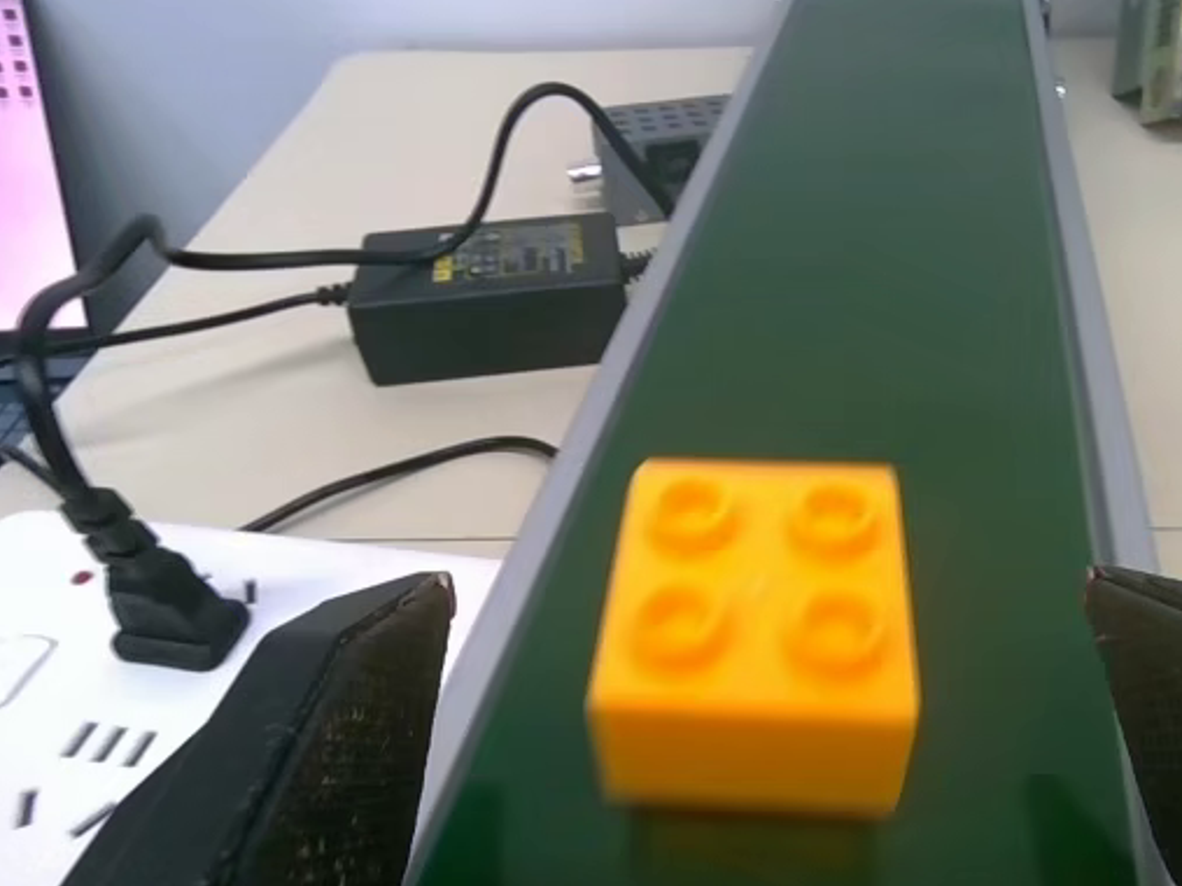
Determine the physical width of the yellow-orange block. -> About 3.3cm
I want to know how far the yellow-orange block is from the camera. -> About 9.8cm
Estimate depth: the white power strip. -> About 18.7cm
